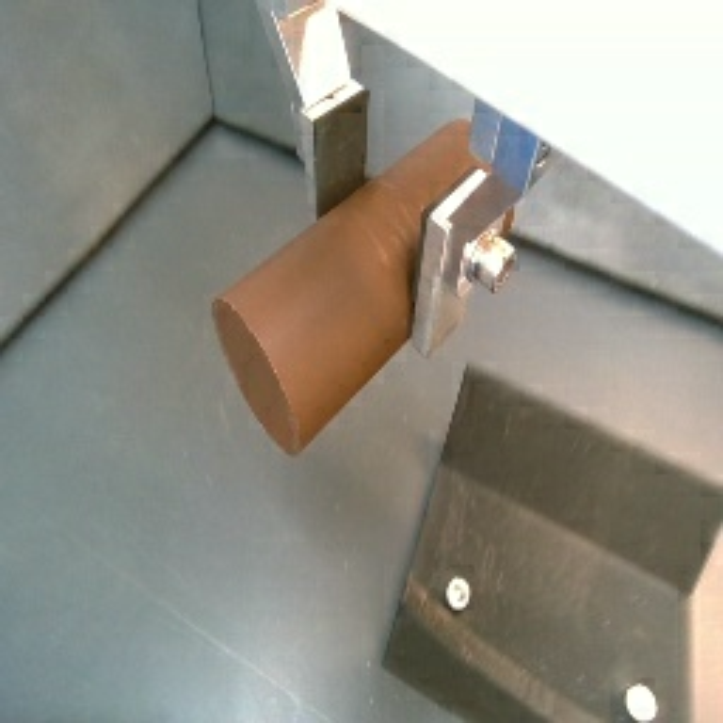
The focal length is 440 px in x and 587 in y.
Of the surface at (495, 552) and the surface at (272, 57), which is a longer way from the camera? The surface at (272, 57).
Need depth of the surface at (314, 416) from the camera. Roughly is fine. About 127 mm.
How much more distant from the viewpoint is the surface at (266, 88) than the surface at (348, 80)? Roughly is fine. About 204 mm.
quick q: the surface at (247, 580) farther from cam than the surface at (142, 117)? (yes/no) No.
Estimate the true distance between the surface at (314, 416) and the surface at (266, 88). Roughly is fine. About 290 mm.
